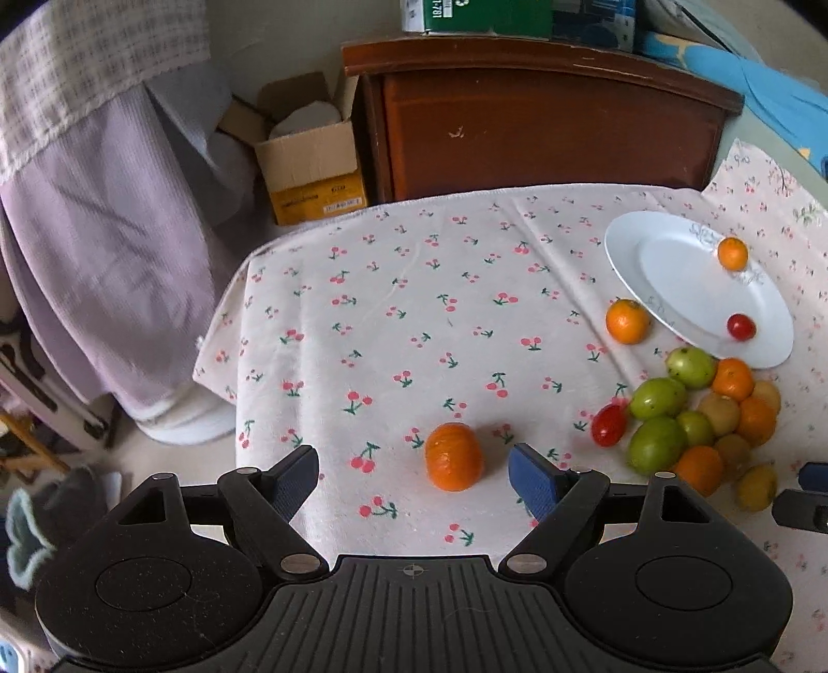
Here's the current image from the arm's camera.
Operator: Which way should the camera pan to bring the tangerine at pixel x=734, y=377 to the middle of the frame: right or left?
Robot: Right
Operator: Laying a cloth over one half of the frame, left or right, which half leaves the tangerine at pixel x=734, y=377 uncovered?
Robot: Left
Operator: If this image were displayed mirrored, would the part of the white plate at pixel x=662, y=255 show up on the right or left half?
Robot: Left
